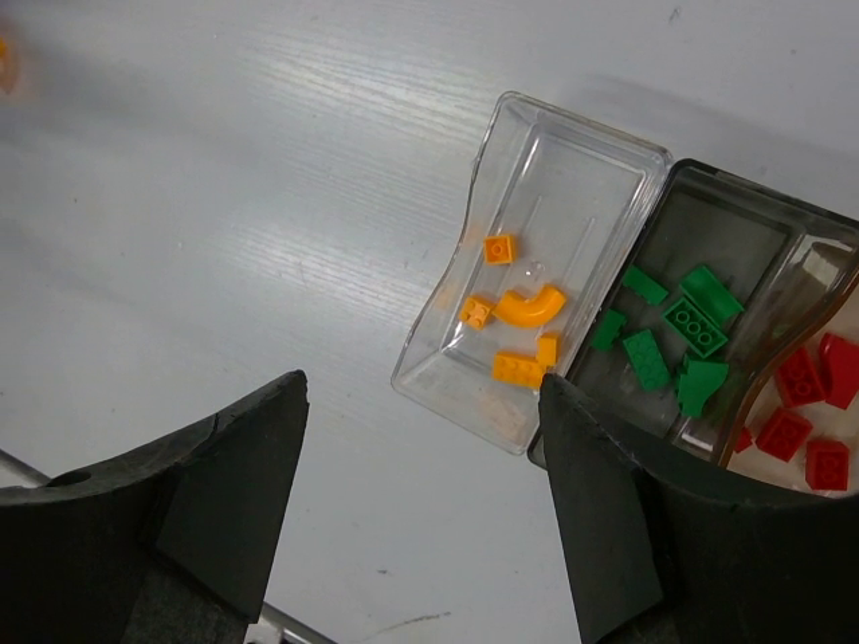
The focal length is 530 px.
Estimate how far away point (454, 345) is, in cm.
33.7
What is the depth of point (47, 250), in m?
0.44
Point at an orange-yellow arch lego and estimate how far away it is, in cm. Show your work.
Location: (529, 314)
Opposite edges: (494, 312), (565, 302)
Apparent span = √((565 − 494)² + (312 − 302)²) = 72 px
True span ≈ 4.2 cm
Distance from the camera = focal length × true span ÷ apparent span = 530 × 4.2 ÷ 72 = 30.9 cm
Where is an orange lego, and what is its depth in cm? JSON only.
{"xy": [499, 248], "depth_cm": 30.3}
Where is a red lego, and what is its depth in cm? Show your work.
Location: (785, 432)
Opposite edges: (774, 455), (795, 414)
Apparent span = √((795 − 774)² + (455 − 414)²) = 46 px
True span ≈ 2.5 cm
Distance from the camera = focal length × true span ÷ apparent span = 530 × 2.5 ÷ 46 = 28.8 cm
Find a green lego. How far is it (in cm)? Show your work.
Location: (642, 349)
Opposite edges: (635, 334), (658, 387)
Apparent span = √((658 − 635)² + (387 − 334)²) = 58 px
True span ≈ 3.2 cm
Distance from the camera = focal length × true span ÷ apparent span = 530 × 3.2 ÷ 58 = 29.2 cm
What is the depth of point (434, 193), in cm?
31.9
